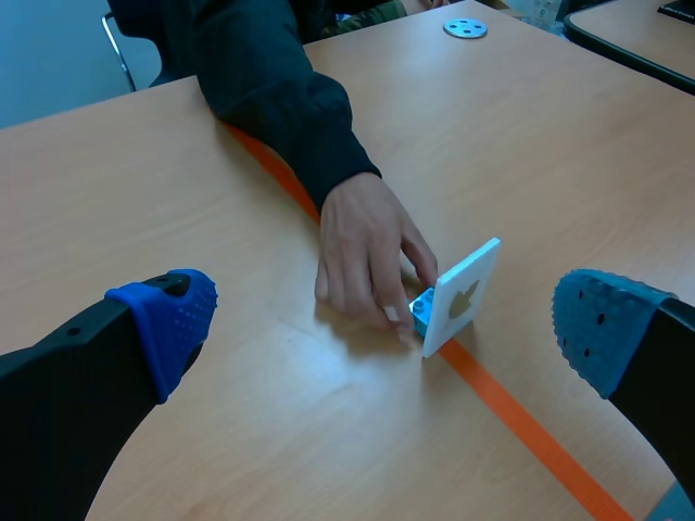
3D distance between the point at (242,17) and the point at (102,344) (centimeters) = 47.3
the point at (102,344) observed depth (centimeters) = 7.7
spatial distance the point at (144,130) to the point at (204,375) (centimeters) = 33.3
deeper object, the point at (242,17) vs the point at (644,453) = point at (242,17)
